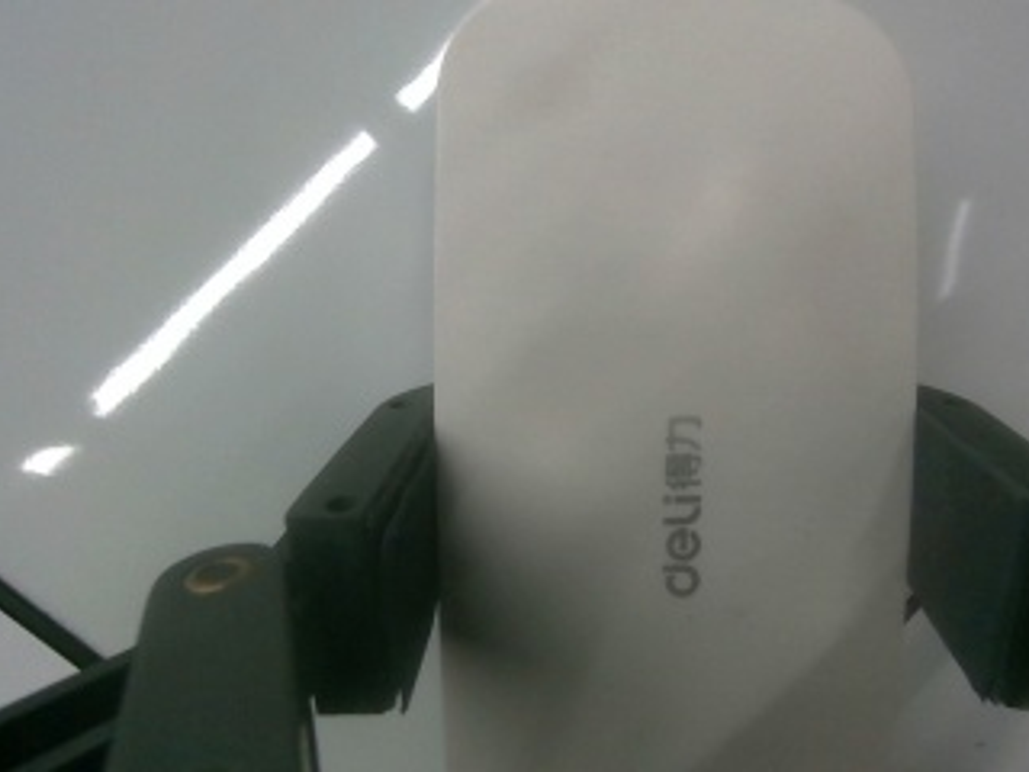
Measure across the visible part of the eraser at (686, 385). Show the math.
Real size ~ 6.1 cm
Edges: (435, 385), (914, 385)
Size in the image = 914 - 435 = 479 px
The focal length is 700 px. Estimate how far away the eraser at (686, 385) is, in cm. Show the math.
Distance = focal length * real size / size in the image = 700 * 6.1 / 479 = 8.9 cm
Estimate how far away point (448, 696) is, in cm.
8.8
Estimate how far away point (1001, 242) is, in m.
0.130
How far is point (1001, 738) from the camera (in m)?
0.140
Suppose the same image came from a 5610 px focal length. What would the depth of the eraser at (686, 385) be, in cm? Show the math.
Distance = focal length * real size / size in the image = 5610 * 6.1 / 479 = 71.4 cm
